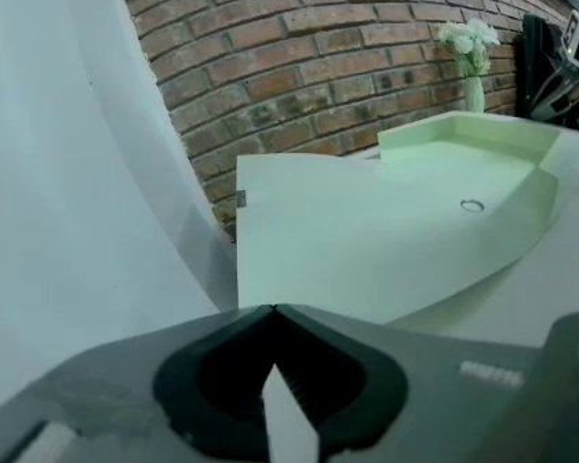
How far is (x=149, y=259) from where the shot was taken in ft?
0.816

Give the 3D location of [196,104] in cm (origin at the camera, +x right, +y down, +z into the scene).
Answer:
(-19.1, -26.2, 35.3)

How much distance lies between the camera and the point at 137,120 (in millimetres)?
255

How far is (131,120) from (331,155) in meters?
0.421

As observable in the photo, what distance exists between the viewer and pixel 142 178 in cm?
25.8

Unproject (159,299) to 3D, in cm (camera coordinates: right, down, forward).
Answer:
(-17.2, 9.8, 24.8)

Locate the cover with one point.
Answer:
(400, 229)

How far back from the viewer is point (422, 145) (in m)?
0.395

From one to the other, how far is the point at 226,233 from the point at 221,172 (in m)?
0.162

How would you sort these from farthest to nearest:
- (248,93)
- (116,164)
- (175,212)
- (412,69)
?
1. (412,69)
2. (248,93)
3. (175,212)
4. (116,164)

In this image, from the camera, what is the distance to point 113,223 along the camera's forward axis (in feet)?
0.648

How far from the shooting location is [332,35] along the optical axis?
337 mm

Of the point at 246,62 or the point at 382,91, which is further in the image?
the point at 382,91

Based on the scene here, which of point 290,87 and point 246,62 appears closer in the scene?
point 246,62

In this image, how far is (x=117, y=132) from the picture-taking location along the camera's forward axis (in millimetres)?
211

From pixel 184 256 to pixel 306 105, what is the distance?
0.397 meters

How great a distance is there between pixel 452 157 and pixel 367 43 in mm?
321

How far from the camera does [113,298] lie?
182 mm
